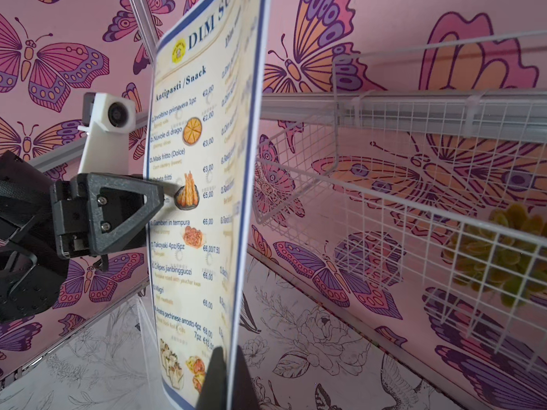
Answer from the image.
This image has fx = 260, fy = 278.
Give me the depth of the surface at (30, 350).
Somewhere near 61.0 cm.

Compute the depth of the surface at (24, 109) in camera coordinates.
The camera is 49.0 cm from the surface at (24, 109).

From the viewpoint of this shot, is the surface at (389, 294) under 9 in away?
No

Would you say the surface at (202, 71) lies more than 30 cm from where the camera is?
No

